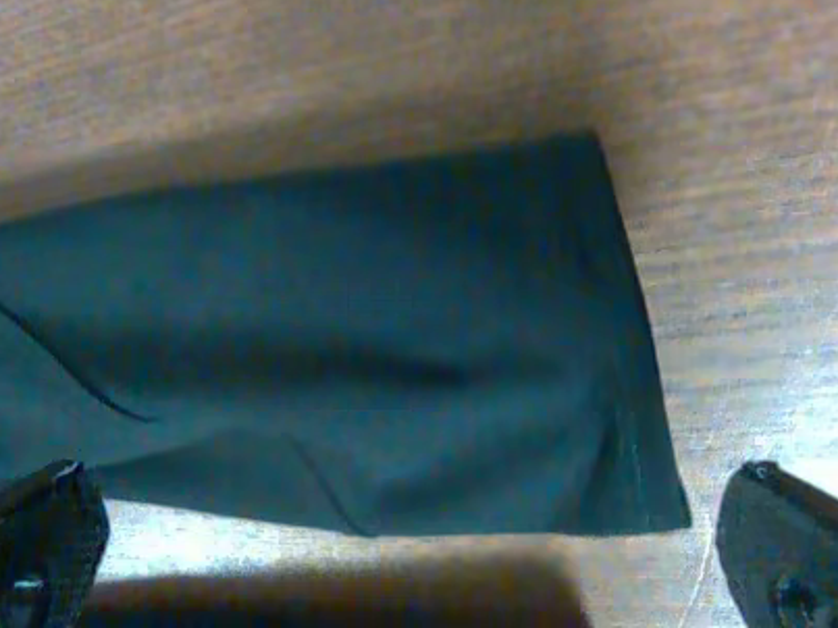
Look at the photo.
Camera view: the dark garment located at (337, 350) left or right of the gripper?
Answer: left
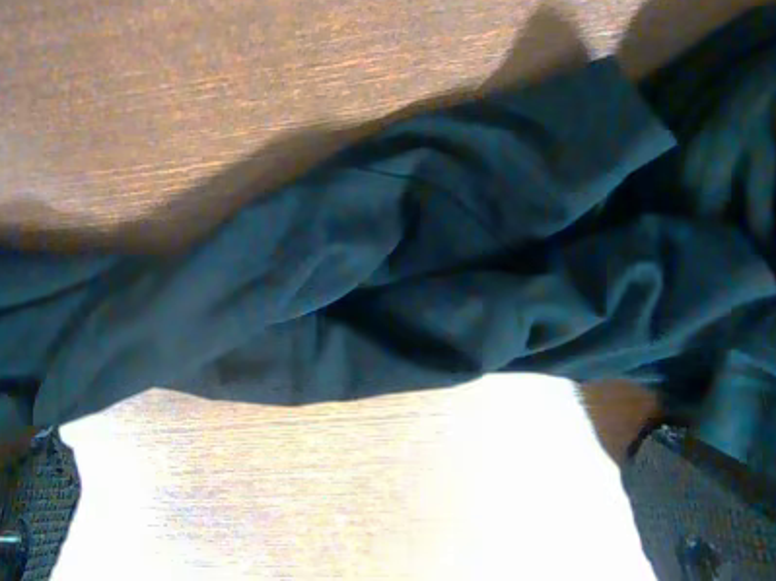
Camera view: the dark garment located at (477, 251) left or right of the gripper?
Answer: right
